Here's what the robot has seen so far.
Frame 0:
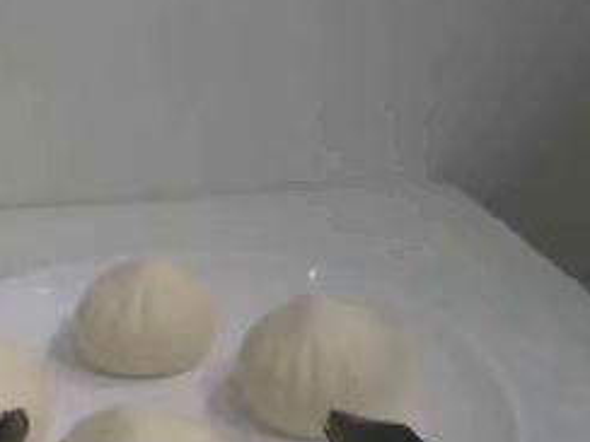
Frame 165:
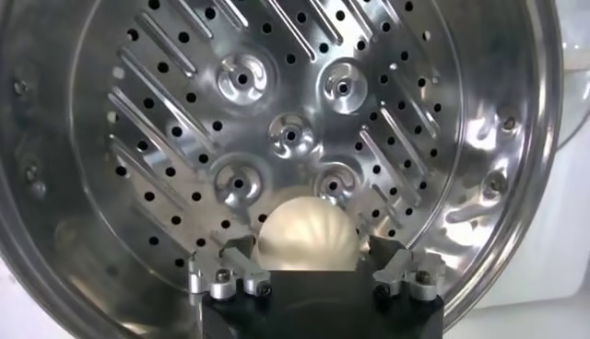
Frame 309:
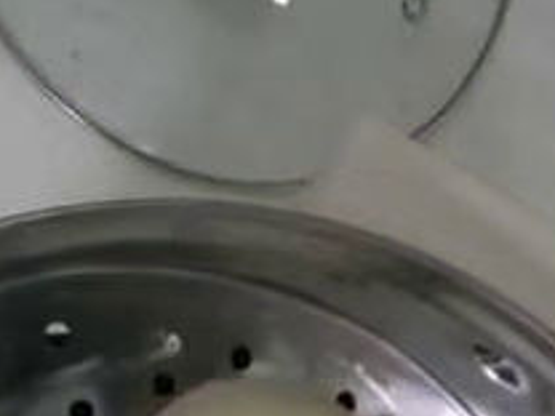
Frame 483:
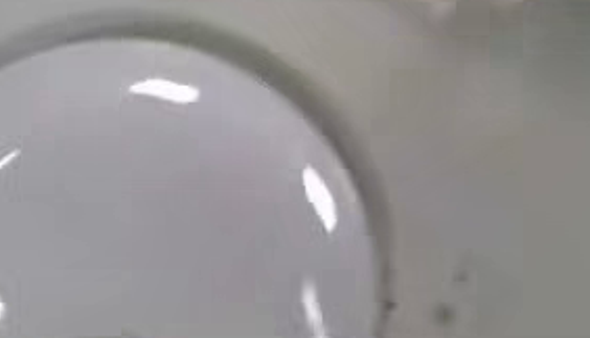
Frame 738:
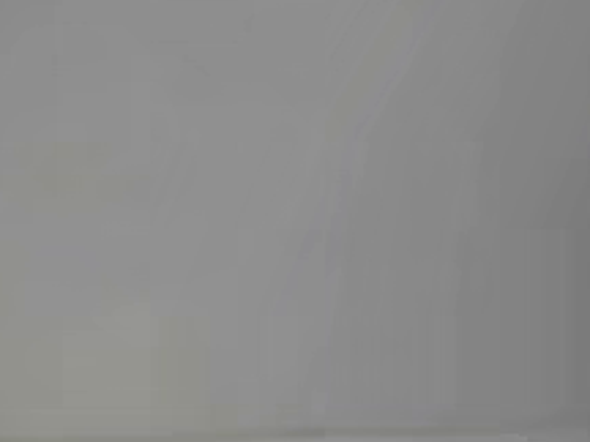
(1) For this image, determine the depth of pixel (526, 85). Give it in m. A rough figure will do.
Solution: 0.65 m.
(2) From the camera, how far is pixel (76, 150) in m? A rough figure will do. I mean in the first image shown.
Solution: 0.68 m.
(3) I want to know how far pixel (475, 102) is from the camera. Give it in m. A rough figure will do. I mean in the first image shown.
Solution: 0.72 m.
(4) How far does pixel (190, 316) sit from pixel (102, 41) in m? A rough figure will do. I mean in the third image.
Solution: 0.21 m.
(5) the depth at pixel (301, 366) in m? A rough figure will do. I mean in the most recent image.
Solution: 0.67 m.
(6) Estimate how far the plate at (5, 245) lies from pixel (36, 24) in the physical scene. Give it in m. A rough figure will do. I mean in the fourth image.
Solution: 0.14 m.
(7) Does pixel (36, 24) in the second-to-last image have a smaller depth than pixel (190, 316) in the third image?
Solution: No.
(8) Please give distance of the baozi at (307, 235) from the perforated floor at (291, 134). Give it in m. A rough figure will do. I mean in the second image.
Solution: 0.08 m.
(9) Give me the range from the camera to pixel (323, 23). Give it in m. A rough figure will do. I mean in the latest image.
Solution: 0.66 m.
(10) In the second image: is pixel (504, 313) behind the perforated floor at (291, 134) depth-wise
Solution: Yes.
